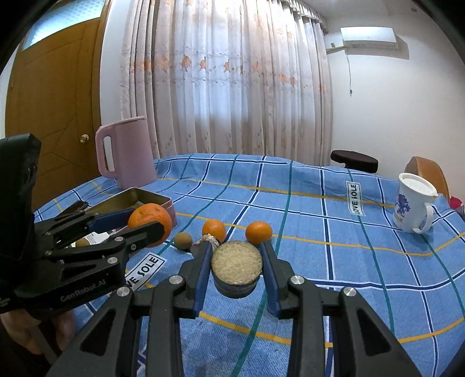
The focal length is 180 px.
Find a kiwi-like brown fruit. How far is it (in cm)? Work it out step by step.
Location: (183, 240)
Edge pixels: (179, 250), (185, 232)
Span in pixels = sqrt((185 - 179)^2 + (250 - 232)^2) = 19 px
Actual span: about 2.7 cm
Distance from the camera = focal length * actual span / span in pixels = 180 * 2.7 / 19 = 25.6 cm
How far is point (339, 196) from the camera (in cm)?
34.9
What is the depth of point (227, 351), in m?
0.114
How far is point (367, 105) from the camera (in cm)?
160.3
